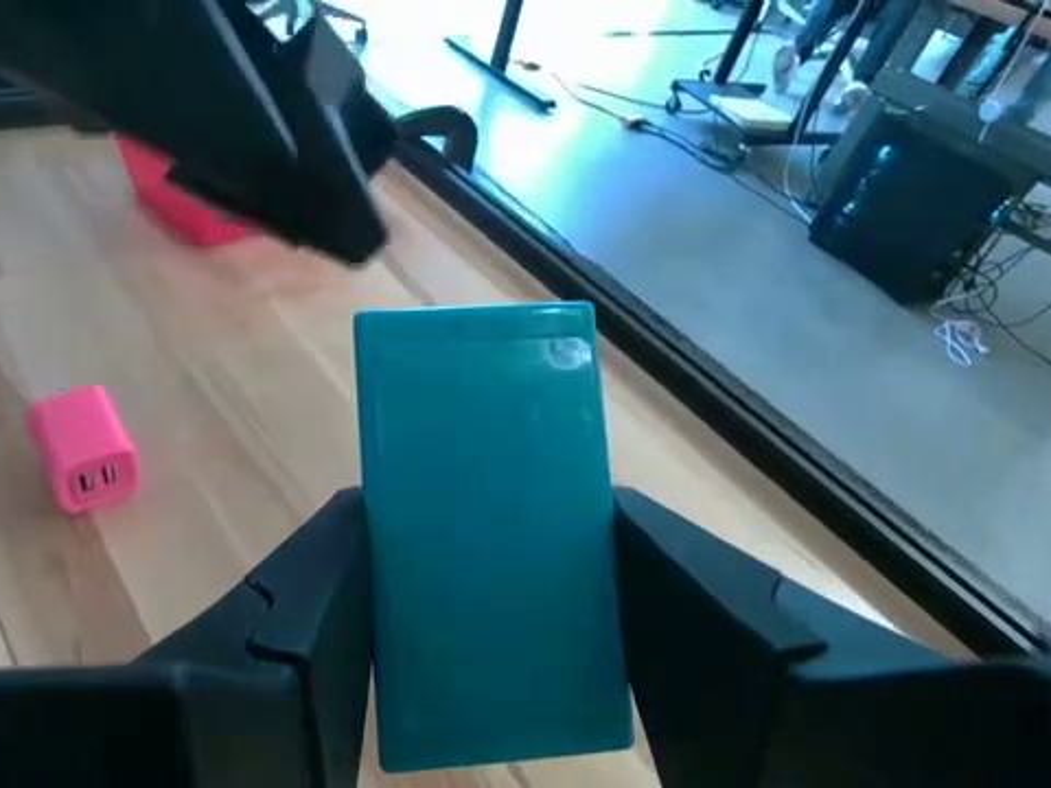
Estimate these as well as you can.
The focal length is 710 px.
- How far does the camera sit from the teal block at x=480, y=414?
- Somewhere near 96 millimetres.
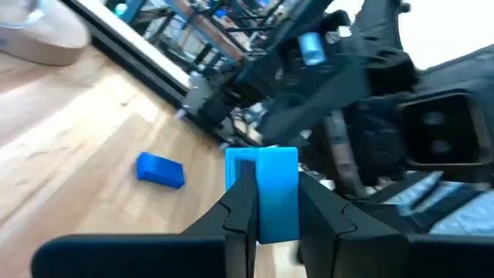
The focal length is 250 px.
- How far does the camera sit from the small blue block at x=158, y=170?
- Somewhere near 324 millimetres.
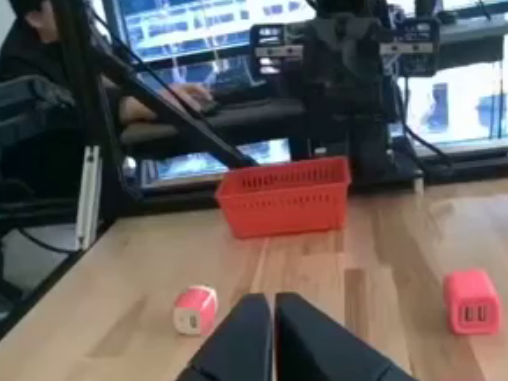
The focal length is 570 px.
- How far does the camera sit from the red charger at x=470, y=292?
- Somewhere near 412 millimetres.
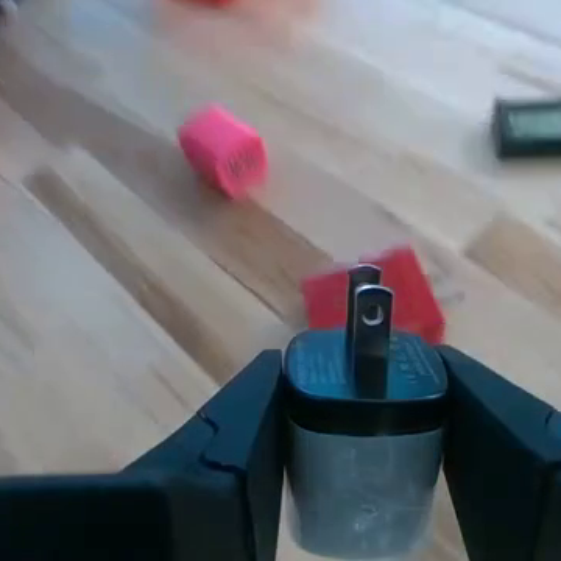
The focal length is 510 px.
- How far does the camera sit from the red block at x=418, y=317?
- Somewhere near 220 millimetres.
